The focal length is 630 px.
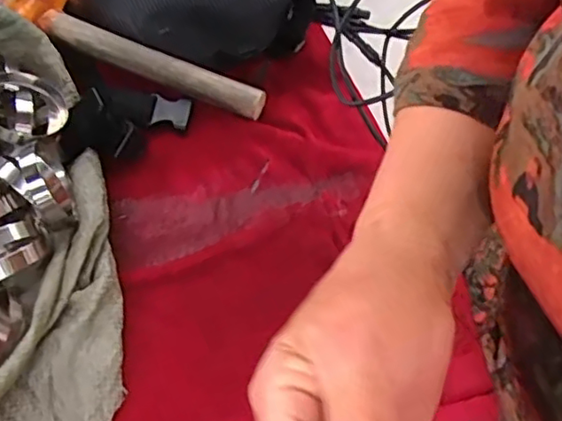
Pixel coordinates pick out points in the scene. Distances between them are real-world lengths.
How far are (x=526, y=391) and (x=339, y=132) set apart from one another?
316mm

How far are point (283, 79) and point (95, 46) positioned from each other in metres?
0.18

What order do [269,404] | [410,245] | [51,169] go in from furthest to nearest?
[51,169]
[410,245]
[269,404]

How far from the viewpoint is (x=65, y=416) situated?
1.314 ft

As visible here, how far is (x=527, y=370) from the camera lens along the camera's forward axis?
11.61 inches

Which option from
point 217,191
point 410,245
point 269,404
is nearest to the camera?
point 269,404

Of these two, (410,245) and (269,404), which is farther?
(410,245)

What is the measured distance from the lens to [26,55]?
1.841 ft

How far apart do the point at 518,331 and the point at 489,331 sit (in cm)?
14.2

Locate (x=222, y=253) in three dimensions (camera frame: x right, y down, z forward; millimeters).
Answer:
(-46, 34, 488)

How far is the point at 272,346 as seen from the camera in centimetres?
24.2

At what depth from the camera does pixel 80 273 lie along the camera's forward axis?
452mm

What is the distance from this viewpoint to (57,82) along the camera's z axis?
0.54 m

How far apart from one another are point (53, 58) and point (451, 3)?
37.2 cm

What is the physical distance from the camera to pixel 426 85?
309 millimetres

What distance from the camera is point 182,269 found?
1.570 feet

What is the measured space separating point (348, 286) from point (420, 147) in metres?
0.08

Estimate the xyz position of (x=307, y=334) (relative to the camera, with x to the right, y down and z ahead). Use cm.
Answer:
(0.9, 4.6, 23.6)

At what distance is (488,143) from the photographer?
29.0 centimetres

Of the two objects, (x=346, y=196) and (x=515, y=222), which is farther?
(x=346, y=196)

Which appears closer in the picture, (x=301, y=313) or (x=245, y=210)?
(x=301, y=313)

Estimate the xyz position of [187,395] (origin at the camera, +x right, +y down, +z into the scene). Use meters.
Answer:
(-0.065, 0.126, 0.430)

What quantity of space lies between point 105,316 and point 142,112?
212mm
